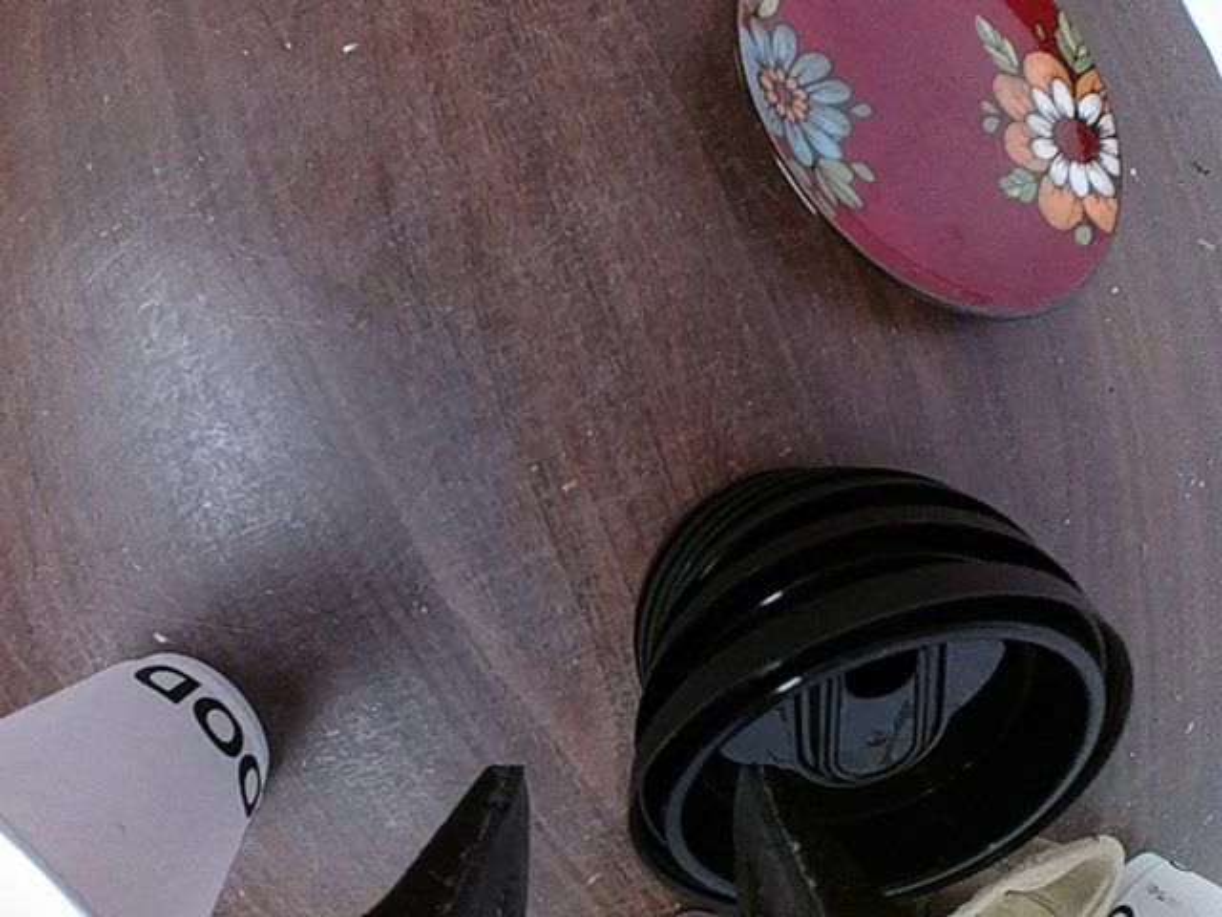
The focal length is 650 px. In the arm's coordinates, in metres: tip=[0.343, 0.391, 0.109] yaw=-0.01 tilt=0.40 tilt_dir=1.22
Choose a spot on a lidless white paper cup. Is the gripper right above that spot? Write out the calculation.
Lidless white paper cup: pixel (134, 772)
Going straight down, the gripper lands at: (630, 801)
Gap right in the image ≈ -0.112 m
Gap up in the image ≈ -0.018 m (measured parallel to the ground, though from here the point appears above the landing spot)
Image right, in the arm's axes = (cos(yaw), sin(yaw)) = (cos(-0.01), sin(-0.01)) = (1.000, -0.010)
Image up, in the arm's axes = (-sin(yaw), cos(yaw)) = (0.010, 1.000)
Move = gap right × image right + gap up × image up = -0.112 × (1.000, -0.010) + (-0.018) × (0.010, 1.000) = (-0.112, -0.017) m
New position = tip + move = (0.343, 0.391) + (-0.112, -0.017) = (0.231, 0.374) m
Distance to move = √((-0.112)² + (-0.017)²) = 0.113 m
Lined up (within 0.02 m)? 0.113 ≥ 0.02, so no
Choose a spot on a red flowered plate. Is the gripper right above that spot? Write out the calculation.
Red flowered plate: pixel (944, 128)
Going straight down, the gripper lands at: (630, 801)
Gap right in the image ≈ 0.119 m
Gap up in the image ≈ 0.157 m
Image right, in the arm's axes = (cos(yaw), sin(yaw)) = (cos(-0.01), sin(-0.01)) = (1.000, -0.010)
Image up, in the arm's axes = (-sin(yaw), cos(yaw)) = (0.010, 1.000)
Move = gap right × image right + gap up × image up = 0.119 × (1.000, -0.010) + 0.157 × (0.010, 1.000) = (0.121, 0.156) m
New position = tip + move = (0.343, 0.391) + (0.121, 0.156) = (0.464, 0.547) m
Distance to move = √(0.121² + 0.156²) = 0.197 m
Lined up (within 0.02 m)? 0.197 ≥ 0.02, so no
